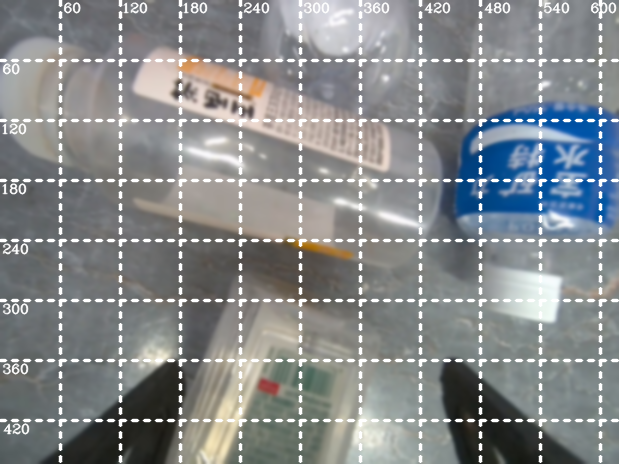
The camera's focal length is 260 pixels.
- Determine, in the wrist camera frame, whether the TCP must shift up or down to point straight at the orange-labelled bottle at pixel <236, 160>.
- Up.
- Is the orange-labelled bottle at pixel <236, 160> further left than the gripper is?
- Yes.
